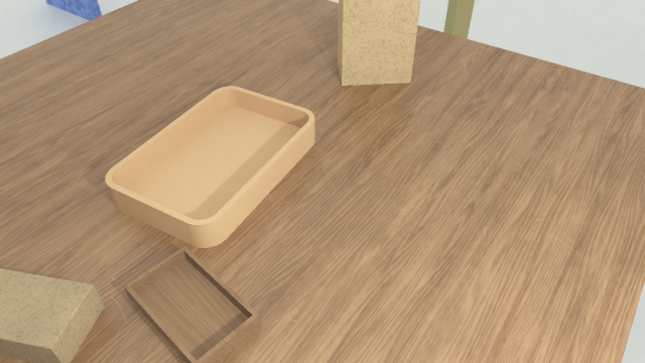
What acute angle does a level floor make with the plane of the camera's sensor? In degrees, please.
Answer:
48°
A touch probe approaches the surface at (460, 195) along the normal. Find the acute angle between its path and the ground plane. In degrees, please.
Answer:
90°
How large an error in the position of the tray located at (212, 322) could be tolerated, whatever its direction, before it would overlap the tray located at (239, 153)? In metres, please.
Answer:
0.017 m
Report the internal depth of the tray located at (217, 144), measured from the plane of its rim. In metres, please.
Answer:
0.031 m
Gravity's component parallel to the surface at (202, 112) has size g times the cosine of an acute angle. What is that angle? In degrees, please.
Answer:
1°
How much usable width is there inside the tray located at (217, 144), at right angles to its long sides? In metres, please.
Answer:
0.153 m
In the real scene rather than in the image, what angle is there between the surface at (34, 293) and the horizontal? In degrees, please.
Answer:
0°
